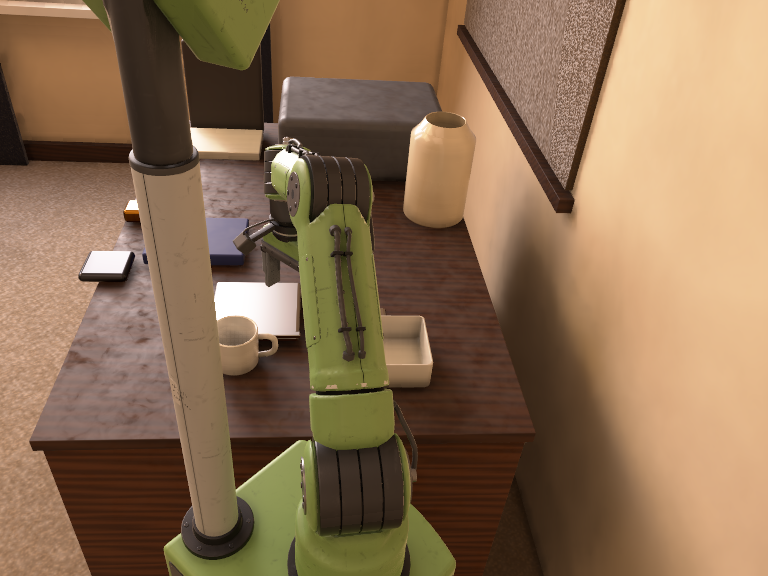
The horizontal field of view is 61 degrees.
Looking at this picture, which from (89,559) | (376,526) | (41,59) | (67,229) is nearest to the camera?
(376,526)

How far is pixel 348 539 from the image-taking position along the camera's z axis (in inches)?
27.09

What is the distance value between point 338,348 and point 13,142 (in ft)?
11.065

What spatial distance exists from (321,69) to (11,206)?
5.460 ft

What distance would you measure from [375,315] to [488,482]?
66.1 cm

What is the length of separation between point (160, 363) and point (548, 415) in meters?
1.078

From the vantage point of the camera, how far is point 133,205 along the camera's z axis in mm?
1571

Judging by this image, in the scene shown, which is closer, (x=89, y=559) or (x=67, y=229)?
(x=89, y=559)

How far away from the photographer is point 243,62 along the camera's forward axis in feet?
1.536

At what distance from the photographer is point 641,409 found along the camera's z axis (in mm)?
1293

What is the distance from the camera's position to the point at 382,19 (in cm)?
322.9

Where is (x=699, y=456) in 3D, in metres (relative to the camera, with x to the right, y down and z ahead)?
(0.535, 0.286, 1.098)

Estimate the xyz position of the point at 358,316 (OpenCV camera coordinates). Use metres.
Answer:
(-0.027, 0.030, 0.686)

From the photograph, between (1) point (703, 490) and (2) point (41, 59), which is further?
(2) point (41, 59)

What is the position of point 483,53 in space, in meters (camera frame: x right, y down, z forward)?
(0.377, -0.888, 2.453)

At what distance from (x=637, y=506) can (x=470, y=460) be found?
0.390 m

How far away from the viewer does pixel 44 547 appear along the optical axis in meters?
1.788

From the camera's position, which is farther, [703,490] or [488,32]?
[488,32]

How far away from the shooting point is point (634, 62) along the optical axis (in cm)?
133.3

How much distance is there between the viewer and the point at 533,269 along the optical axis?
6.347 feet

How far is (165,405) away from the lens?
1.130 m

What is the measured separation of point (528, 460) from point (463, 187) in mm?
884

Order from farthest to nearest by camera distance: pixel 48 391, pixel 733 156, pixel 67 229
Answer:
pixel 67 229, pixel 48 391, pixel 733 156
